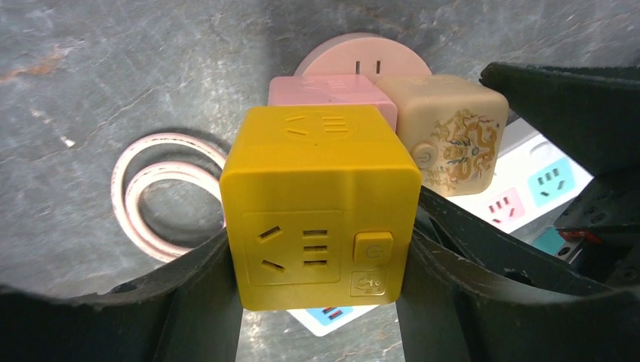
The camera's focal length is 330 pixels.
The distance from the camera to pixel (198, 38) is 20.4 centimetres.
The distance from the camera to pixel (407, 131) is 15.6 centimetres.
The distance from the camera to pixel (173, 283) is 7.5 centimetres.
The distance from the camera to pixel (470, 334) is 6.8 centimetres.
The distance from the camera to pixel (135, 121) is 22.3 centimetres.
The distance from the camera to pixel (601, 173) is 16.1 centimetres.
